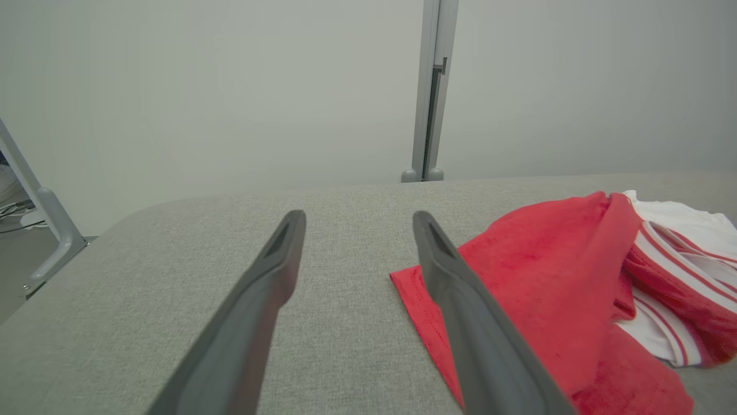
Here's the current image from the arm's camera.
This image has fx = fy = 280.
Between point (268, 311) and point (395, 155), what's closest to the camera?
point (268, 311)
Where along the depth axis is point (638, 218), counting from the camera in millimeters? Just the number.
222
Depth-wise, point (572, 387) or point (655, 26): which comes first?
point (572, 387)
